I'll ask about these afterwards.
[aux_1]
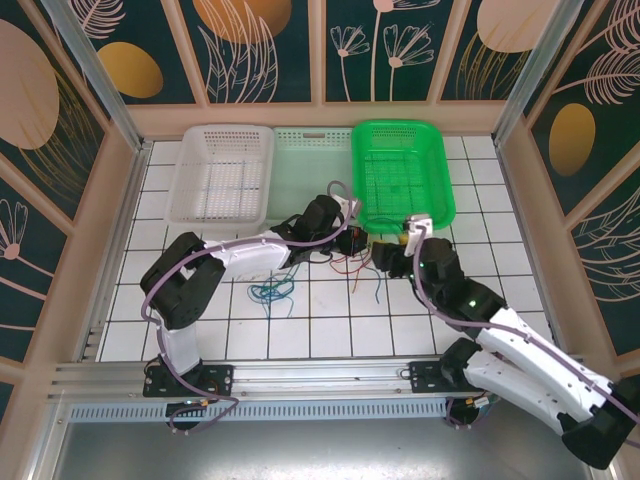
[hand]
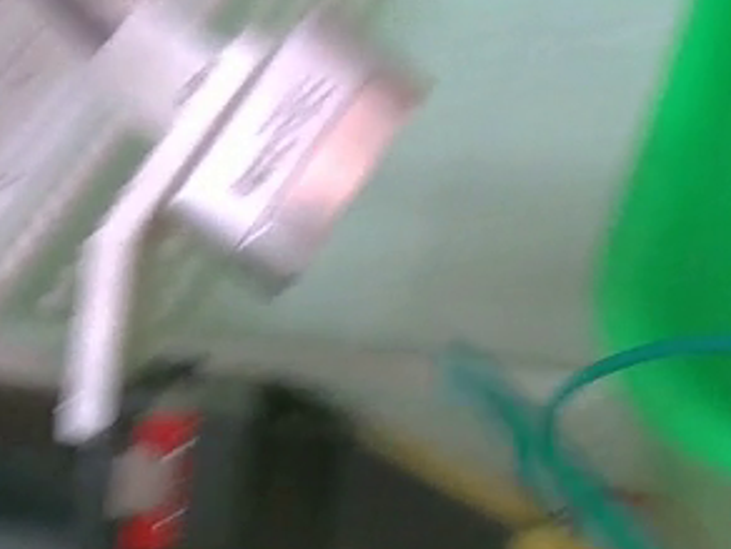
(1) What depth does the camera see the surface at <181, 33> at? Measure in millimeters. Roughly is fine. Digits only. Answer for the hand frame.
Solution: 193
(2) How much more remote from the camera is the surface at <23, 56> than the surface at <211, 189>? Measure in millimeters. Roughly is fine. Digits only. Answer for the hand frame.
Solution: 524
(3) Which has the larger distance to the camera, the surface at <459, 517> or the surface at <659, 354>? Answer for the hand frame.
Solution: surface at <659, 354>
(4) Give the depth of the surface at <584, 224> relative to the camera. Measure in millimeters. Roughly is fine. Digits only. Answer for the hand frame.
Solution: 420
